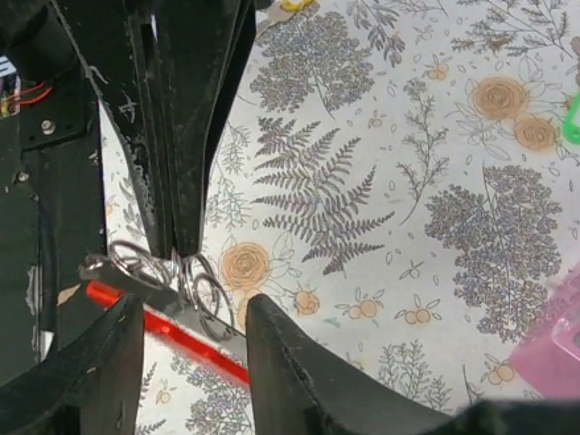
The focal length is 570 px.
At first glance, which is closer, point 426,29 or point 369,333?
point 369,333

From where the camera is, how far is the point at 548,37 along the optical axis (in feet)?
1.629

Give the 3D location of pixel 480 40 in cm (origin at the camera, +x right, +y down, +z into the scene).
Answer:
(15.3, -14.6, 50.5)

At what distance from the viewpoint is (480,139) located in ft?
1.530

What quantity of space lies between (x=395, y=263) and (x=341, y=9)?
0.251 m

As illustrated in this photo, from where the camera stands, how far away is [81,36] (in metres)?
0.124

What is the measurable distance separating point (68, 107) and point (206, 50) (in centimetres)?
45.7

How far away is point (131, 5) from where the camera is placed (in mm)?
124

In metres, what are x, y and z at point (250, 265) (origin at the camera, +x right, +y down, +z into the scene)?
(-0.032, 0.037, 0.448)

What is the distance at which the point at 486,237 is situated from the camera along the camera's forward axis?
0.432 metres

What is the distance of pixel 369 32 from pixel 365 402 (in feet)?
1.601

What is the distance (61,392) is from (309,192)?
0.394m

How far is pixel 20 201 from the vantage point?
504 mm

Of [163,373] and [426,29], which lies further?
[426,29]

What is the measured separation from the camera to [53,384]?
82 millimetres

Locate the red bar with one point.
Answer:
(185, 336)

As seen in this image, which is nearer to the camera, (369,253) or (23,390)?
(23,390)

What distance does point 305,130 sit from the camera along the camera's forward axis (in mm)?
494
